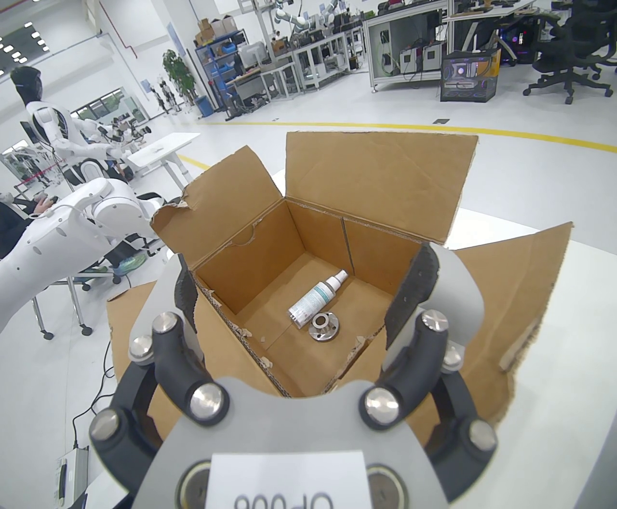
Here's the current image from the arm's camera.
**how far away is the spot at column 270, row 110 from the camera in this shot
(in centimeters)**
445.1 cm

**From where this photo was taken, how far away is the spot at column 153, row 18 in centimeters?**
515.3 cm

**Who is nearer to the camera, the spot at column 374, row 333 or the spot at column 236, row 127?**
The spot at column 374, row 333

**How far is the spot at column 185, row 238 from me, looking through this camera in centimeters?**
38.7 cm

